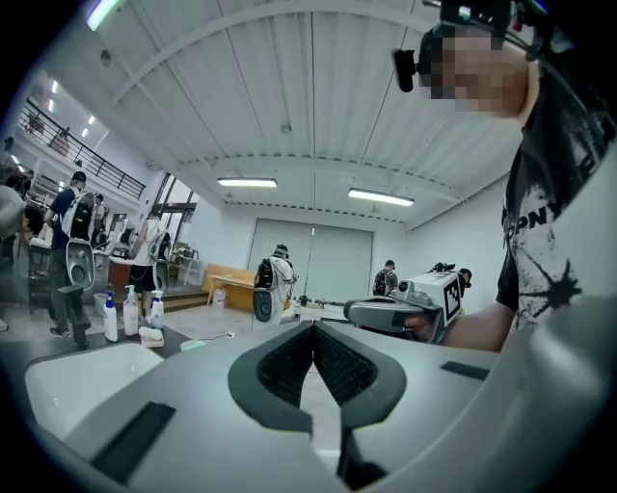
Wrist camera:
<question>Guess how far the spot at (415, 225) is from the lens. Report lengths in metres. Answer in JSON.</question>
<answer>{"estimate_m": 3.28}</answer>
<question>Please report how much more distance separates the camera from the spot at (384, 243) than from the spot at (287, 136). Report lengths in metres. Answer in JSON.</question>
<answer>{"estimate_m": 2.13}</answer>
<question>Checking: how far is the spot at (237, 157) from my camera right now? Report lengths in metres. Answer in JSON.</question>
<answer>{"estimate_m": 2.15}</answer>
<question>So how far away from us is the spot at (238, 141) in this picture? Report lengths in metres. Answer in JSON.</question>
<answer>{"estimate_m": 1.78}</answer>
